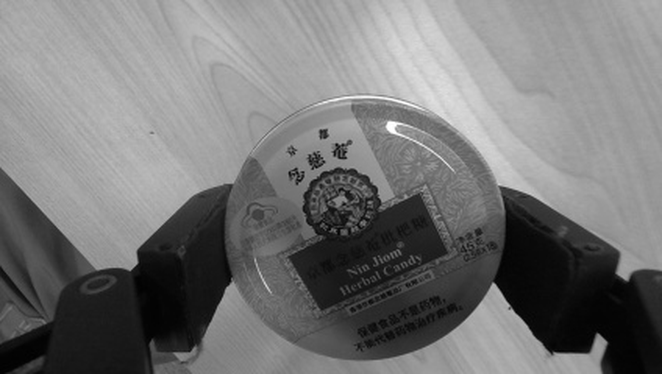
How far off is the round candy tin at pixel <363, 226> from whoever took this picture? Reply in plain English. Close to 78 millimetres.
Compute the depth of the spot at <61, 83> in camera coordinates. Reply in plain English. The spot at <61, 83> sits about 167 millimetres away.
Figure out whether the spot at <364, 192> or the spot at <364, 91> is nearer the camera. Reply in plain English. The spot at <364, 192> is closest.
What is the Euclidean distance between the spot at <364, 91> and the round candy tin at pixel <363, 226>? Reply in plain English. Best guess: 106 millimetres.
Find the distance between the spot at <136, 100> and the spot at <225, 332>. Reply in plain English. roughly 137 millimetres
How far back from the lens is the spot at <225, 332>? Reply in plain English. I'd say 198 millimetres.
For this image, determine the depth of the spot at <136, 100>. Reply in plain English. I'd estimate 168 millimetres.
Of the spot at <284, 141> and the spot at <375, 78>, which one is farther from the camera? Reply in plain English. Probably the spot at <375, 78>.
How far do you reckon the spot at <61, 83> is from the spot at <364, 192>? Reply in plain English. Roughly 175 millimetres.
